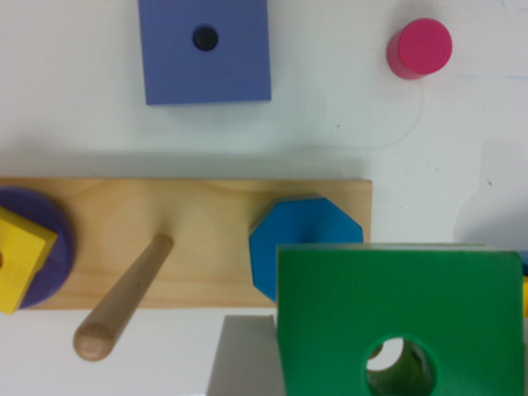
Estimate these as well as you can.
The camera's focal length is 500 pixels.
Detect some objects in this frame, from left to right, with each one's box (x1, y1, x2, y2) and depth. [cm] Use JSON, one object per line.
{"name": "yellow block", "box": [0, 206, 58, 314], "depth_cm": 29.6}
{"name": "purple round disc", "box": [0, 186, 76, 309], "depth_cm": 31.2}
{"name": "wooden peg board", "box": [0, 178, 373, 310], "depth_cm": 33.8}
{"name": "blue square block", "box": [139, 0, 271, 106], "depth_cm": 31.5}
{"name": "blue octagonal block", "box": [249, 198, 363, 302], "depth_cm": 30.5}
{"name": "pink cylinder", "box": [386, 18, 452, 79], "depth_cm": 32.4}

